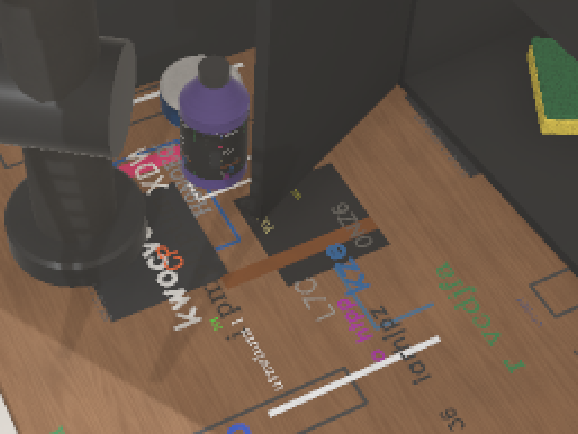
At what distance from the camera does the point at (41, 279) appear? Answer in a sentence.
The camera sees the point at (41, 279) at a depth of 111.9 centimetres.

checking depth order, the point at (561, 106) or the point at (41, 145) nearer the camera? Answer in a sentence.
Out of the point at (561, 106) and the point at (41, 145), closest to the camera is the point at (41, 145).

Calculate the distance from the point at (41, 279) to the point at (421, 181). Answer in a sentence.
The straight-line distance between the point at (41, 279) and the point at (421, 181) is 38.3 centimetres.

Is the point at (421, 181) less than 220 centimetres out from the lens? Reply YES or NO.
YES.

When you look at this picture and think about how far things are from the camera, which would you say is nearer, the point at (246, 401) or the point at (536, 163)? Answer in a sentence.
Comparing the point at (246, 401) and the point at (536, 163), the smaller distance from the camera belongs to the point at (246, 401).

Does the gap between the lens and the point at (331, 356) exceed 60 centimetres? Reply YES or NO.
YES.

How far does the point at (536, 163) sit from the point at (561, 106)? Answer in a sentence.
The point at (561, 106) and the point at (536, 163) sit about 6.4 centimetres from each other.

